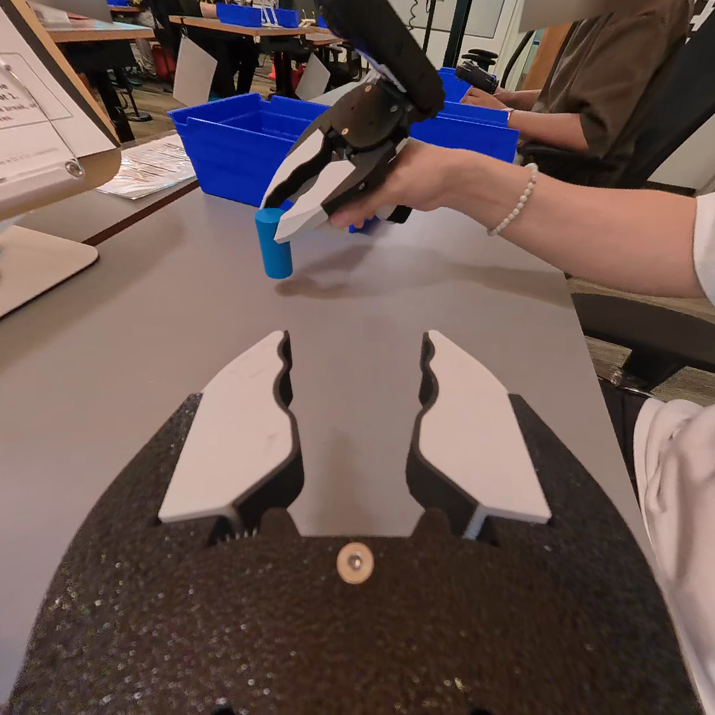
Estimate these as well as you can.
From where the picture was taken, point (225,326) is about 29.7 cm away.
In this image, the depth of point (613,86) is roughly 67.4 cm.
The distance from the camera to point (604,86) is 68.3 cm.
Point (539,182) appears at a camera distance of 27.1 cm.
